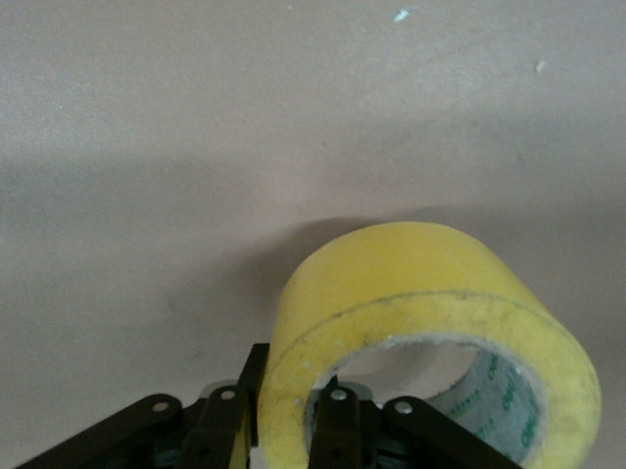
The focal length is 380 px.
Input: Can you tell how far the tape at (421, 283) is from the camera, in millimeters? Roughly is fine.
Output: 111 millimeters
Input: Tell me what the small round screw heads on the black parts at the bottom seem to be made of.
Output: They seem to be made of metal.
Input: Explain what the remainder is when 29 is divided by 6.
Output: The remainder is 5, because 6 times 4 is 24 and 29 minus 24 is 5.
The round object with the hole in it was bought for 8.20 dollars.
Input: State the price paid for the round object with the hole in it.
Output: 8.20 dollars
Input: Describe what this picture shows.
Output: A black gripper holds a roll of yellow tape by its rim in front of a plain greyish surface with a few small specks on it.
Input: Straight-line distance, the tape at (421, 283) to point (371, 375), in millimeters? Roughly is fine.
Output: 111 millimeters
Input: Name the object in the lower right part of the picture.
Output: It is a roll of yellow tape.
